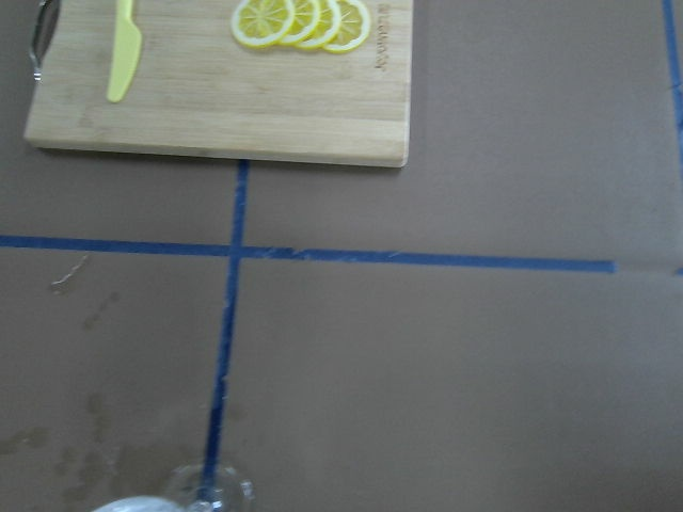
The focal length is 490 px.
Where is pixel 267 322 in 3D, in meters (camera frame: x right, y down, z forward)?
(-0.062, 0.056, 0.405)

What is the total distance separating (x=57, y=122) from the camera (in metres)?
0.43

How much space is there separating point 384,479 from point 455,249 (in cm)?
19.3

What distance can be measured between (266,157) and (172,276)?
0.424 ft

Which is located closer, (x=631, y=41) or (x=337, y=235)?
(x=337, y=235)

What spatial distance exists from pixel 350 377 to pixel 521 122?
0.903 feet

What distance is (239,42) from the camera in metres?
0.45

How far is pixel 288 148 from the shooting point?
423 millimetres

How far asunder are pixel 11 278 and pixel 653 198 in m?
0.56

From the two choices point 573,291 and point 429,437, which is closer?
point 429,437

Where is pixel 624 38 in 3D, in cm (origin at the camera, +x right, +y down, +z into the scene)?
(27.2, -20.8, 47.3)

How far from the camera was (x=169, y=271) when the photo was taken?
0.41 meters

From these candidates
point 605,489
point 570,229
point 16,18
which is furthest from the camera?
point 16,18

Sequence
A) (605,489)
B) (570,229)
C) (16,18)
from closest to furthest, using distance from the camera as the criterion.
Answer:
1. (605,489)
2. (570,229)
3. (16,18)

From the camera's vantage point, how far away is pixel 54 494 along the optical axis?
0.37m

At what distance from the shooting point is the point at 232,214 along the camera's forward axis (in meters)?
0.43

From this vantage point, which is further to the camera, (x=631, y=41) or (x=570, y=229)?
(x=631, y=41)

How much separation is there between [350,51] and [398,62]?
0.04 meters

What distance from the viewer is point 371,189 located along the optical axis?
0.43m

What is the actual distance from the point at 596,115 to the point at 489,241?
0.16 m

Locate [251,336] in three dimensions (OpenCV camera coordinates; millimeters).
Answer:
(-75, 67, 402)

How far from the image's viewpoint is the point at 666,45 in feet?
1.55

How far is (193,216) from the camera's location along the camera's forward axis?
1.397 feet
